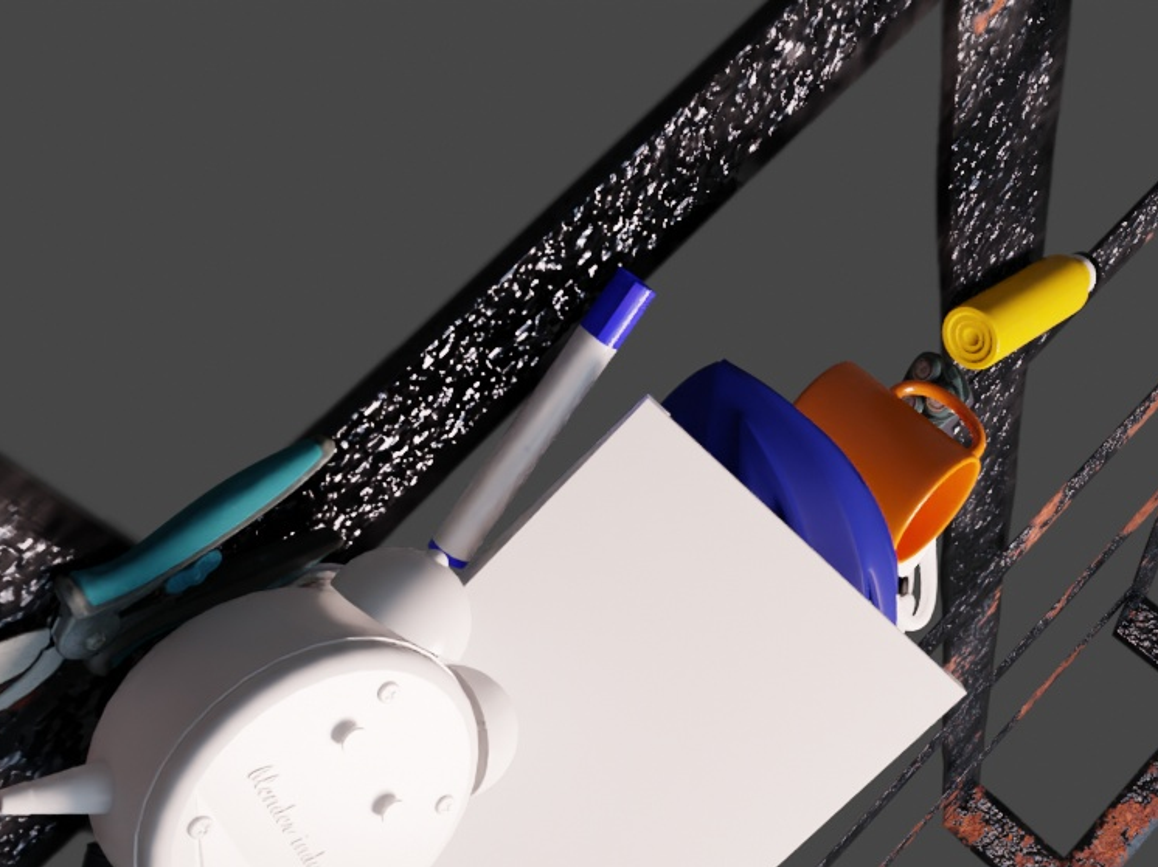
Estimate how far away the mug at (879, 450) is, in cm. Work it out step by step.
Edges: (834, 364), (944, 529)
Actual size ≈ 11.6 cm
Size in pixels = √((944 − 834)² + (529 − 364)²) = 198 px
Focal length ≈ 1420 px
Depth = focal length × actual size ÷ size in pixels = 1420 × 11.6 ÷ 198 = 83.2 cm
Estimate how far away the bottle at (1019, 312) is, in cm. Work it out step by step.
Edges: (946, 353), (1095, 265)
Actual size ≈ 11.5 cm
Size in pixels = √((1095 − 946)² + (353 − 265)²) = 173 px
Depth = focal length × actual size ÷ size in pixels = 1420 × 11.5 ÷ 173 = 94.4 cm
